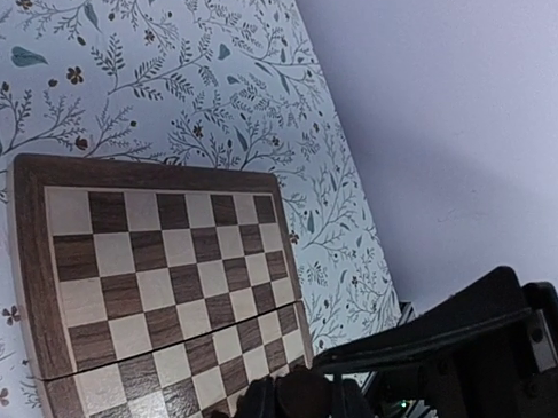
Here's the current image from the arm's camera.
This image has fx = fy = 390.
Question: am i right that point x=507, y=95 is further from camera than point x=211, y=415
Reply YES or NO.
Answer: YES

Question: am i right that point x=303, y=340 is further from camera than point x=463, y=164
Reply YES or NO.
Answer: NO

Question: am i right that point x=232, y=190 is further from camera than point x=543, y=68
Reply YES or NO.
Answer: NO

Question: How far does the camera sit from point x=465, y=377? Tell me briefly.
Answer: Relative to the camera, point x=465, y=377 sits at a depth of 14.9 cm.

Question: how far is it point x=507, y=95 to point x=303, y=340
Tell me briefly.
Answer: Measured in 3D, the distance from point x=507, y=95 to point x=303, y=340 is 52.3 cm.

